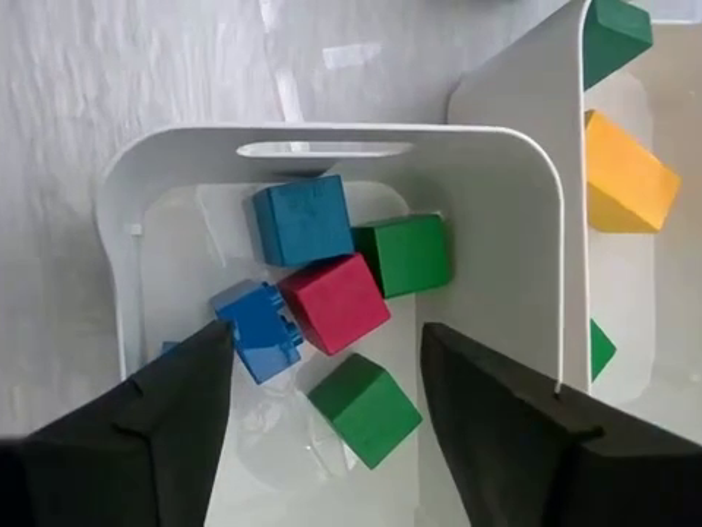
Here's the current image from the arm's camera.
Query: Printing this photo line by line beginning at the top, would the green cube near (404,255) start printing earlier than the yellow bar near (625,173)?
Result: no
Query: Someone meant to say 'the left one' of the yellow bar near (625,173) and the green cube near (404,255), as the camera sees them, but said 'the right one' by mistake. Which did they intend, the yellow bar near (625,173) or the green cube near (404,255)?
Result: the green cube
Query: If the yellow bar near (625,173) started tipping sideways toward the green cube near (404,255), which side of the yellow bar near (625,173), right or left as the camera sees it, would need a brace?
Result: left
Query: If you crop this photo a little at a time from the top edge, which of the yellow bar near (625,173) or the green cube near (404,255) gets cut off first?
Result: the yellow bar
